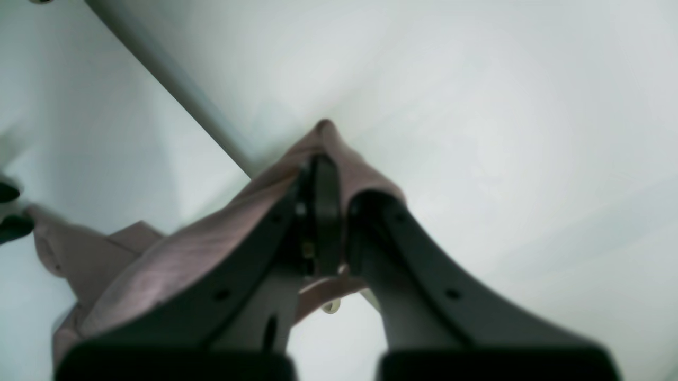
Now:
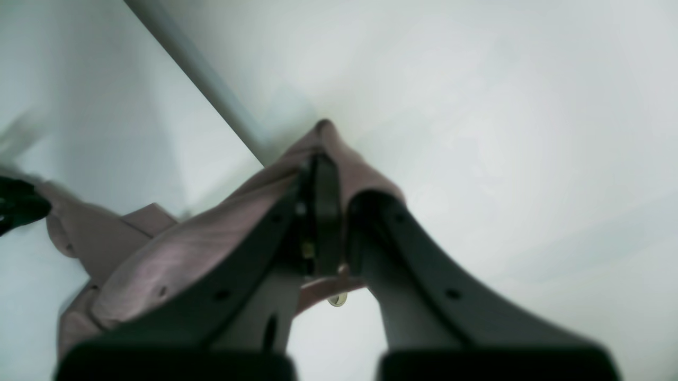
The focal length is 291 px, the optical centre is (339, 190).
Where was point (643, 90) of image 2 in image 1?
[613, 87]
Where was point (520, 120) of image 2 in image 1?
[497, 122]
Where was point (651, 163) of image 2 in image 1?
[628, 158]
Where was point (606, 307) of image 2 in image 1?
[598, 302]
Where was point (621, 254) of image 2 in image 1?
[607, 249]
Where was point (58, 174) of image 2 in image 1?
[45, 192]
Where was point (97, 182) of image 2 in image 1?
[85, 203]
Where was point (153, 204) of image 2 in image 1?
[141, 222]
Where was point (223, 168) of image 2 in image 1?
[211, 182]
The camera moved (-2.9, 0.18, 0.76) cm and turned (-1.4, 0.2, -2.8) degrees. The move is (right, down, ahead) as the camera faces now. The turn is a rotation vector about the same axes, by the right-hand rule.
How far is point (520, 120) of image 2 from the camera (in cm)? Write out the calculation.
Match in image 1: (497, 122)
Lens distortion: small
Without the rotation = (497, 122) rotated by (1.4, -0.2, 2.8) degrees = (500, 122)
Parallax in x = 500 - 520 = -20 px
Pixels from centre = 500 - 339 = 161 px
Depth = (focal length * move right - pixels from centre * move ahead) / parallax = (291 * (-2.9) - 161 * 0.76) / (-20) = (-843.9 - 122.36) / (-20) = -966.26 / (-20) = 48.3 cm
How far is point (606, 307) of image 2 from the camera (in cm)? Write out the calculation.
Match in image 1: (598, 302)
Lens distortion: small
Without the rotation = (598, 302) rotated by (1.4, -0.2, 2.8) degrees = (588, 306)
Parallax in x = 588 - 606 = -18 px
Pixels from centre = 588 - 339 = 249 px
Depth = (focal length * move right - pixels from centre * move ahead) / parallax = (291 * (-2.9) - 249 * 0.76) / (-18) = (-843.9 - 189.24) / (-18) = -1033.14 / (-18) = 57.4 cm
